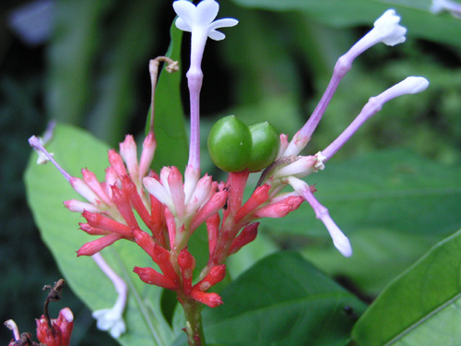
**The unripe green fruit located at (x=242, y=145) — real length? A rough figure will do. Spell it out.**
Ten millimetres.

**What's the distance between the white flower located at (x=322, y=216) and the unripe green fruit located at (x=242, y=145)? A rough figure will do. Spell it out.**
Sixteen millimetres.

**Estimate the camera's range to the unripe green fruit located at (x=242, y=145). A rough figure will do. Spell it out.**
One hundred eight millimetres.

